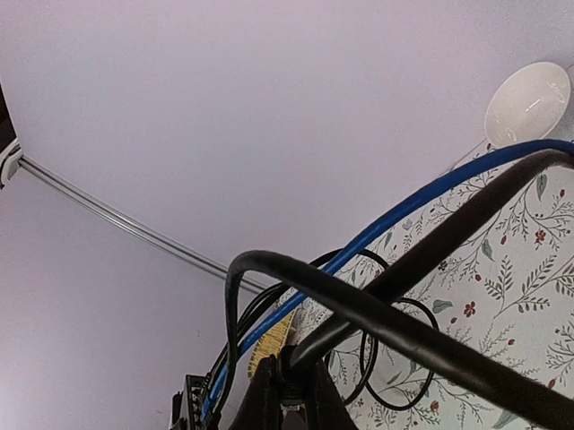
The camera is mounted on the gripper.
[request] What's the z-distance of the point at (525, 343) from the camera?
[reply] 19.8 centimetres
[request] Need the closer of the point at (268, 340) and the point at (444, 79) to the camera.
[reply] The point at (444, 79)
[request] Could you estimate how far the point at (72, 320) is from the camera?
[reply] 62.2 centimetres
